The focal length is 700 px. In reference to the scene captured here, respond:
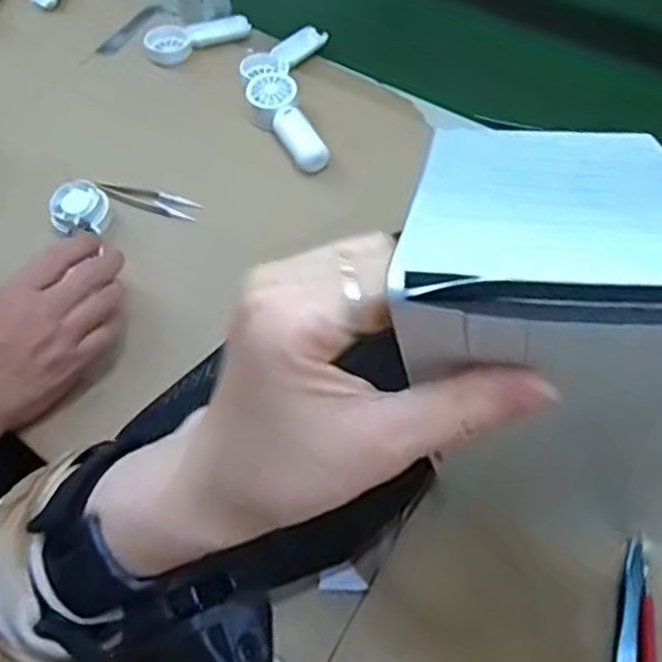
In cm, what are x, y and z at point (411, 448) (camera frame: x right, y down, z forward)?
(2.2, 3.0, 21.1)

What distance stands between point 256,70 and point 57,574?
492 mm

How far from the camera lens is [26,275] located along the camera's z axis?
0.467m

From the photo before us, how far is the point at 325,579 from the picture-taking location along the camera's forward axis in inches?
17.88

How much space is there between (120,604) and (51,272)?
0.836ft

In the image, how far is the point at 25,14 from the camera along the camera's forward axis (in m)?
0.716

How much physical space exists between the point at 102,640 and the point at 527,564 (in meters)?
0.234

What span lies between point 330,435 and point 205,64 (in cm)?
58.3

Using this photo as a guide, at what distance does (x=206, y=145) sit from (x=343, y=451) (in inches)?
21.74

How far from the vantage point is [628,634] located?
0.438m

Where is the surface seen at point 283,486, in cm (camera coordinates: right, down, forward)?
(-1.5, 4.3, 22.0)

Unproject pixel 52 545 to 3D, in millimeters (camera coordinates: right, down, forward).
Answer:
(-104, 75, 276)

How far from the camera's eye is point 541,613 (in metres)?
0.423

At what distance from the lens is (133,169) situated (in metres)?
0.700

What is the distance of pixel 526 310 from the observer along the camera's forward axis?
181 millimetres

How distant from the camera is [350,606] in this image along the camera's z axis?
0.451 meters

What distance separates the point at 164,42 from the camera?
0.679 metres
